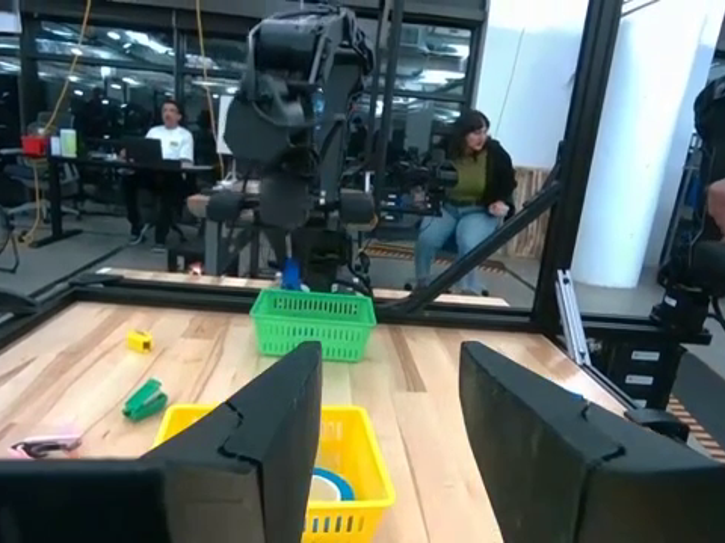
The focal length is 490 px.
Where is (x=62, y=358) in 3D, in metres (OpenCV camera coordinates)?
(-0.340, 0.098, 0.540)

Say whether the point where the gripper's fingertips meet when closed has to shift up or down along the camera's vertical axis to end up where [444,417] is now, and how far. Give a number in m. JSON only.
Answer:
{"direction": "down", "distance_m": 0.133}

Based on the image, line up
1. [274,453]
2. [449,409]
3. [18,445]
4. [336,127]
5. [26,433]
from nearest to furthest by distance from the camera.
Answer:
1. [274,453]
2. [18,445]
3. [26,433]
4. [449,409]
5. [336,127]

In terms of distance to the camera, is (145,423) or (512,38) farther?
(512,38)

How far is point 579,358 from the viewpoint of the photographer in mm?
698

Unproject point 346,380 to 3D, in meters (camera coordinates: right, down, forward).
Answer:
(-0.019, 0.127, 0.567)

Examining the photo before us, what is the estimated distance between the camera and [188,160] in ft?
12.38

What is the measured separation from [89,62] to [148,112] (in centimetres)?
68.9

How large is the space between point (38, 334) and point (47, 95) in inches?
189.75

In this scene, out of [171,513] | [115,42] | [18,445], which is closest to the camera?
[171,513]

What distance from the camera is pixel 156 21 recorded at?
171.11 inches

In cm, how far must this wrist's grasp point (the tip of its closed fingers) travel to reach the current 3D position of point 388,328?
64.1

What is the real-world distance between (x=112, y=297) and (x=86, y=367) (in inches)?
8.89

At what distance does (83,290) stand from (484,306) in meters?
0.63

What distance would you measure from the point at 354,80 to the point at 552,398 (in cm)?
70.4

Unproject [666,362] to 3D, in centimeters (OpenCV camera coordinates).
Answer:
(49.7, 15.0, 80.6)

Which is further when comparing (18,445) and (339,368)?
(339,368)

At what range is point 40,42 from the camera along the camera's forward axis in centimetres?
434.3

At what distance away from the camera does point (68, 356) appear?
546 millimetres

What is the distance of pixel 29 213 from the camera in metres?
4.35

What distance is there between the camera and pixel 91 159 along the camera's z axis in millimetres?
3805

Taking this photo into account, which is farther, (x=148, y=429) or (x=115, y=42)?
(x=115, y=42)

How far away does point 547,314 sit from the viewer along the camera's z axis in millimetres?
775

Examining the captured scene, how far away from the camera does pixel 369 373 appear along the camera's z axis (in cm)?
59.1

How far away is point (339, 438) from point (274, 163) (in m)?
0.28

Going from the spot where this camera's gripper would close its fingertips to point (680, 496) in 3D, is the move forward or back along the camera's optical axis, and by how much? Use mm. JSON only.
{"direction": "back", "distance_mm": 64}

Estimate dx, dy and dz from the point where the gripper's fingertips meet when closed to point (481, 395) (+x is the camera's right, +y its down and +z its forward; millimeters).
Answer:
(15, 3, -18)
